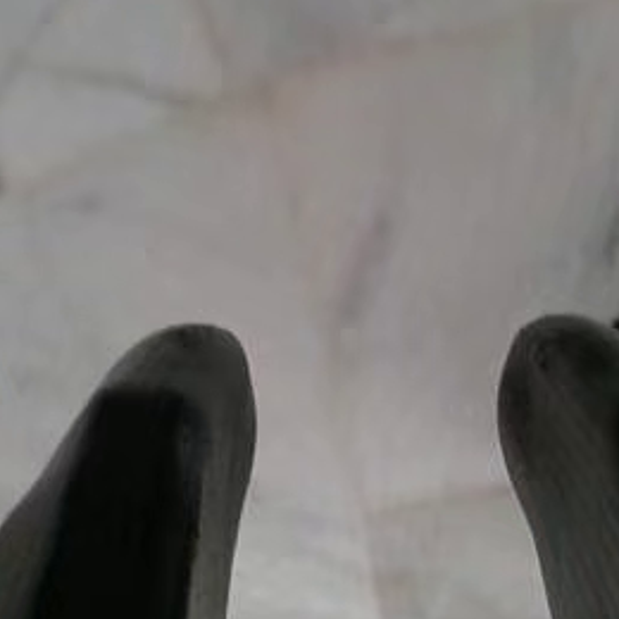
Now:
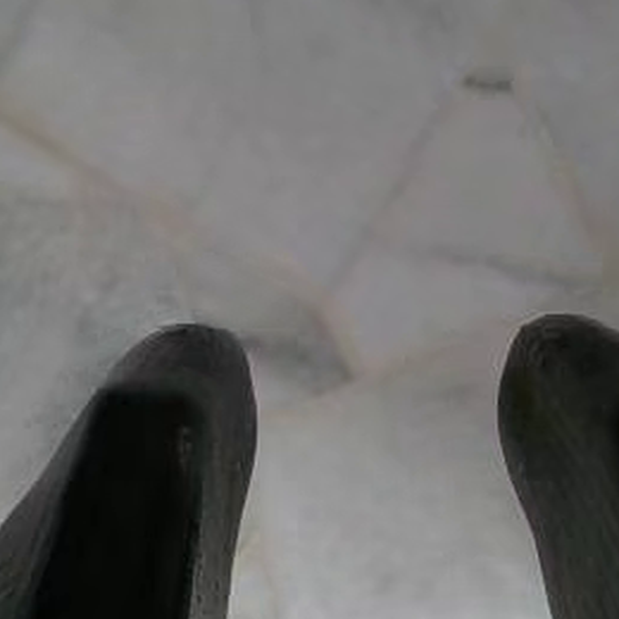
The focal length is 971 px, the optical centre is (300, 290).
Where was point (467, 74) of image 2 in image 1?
out of view
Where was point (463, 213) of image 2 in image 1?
[103, 38]
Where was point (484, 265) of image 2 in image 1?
[119, 87]
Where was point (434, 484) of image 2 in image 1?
[69, 289]
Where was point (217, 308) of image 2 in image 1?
out of view
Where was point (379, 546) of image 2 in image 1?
[21, 345]
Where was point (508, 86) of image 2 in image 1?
out of view
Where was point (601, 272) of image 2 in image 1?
[220, 94]
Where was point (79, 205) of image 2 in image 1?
out of view
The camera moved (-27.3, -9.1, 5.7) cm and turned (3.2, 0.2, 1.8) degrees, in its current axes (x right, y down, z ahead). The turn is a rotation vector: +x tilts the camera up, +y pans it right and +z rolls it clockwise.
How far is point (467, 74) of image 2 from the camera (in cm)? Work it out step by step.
Same point in image 1: out of view, so can't triangulate
Estimated depth ≈ 69.3 cm
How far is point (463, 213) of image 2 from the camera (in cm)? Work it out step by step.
Same point in image 1: (103, 38)
Lens distortion: small
Corrected for the turn = (103, 38) rotated by (-3.2, -0.2, -1.8) degrees = (95, 101)
Disparity in x = 95 - 463 = -368 px
Pixels from centre = 95 - 300 = -205 px
Depth = (focal length × move right - pixels from centre × move ahead) / disparity = (971 × (-27.3) - (-205) × 5.7) / (-368) = (-26508.3 - (-1168.5)) / (-368) = -25339.8 / (-368) = 68.9 cm
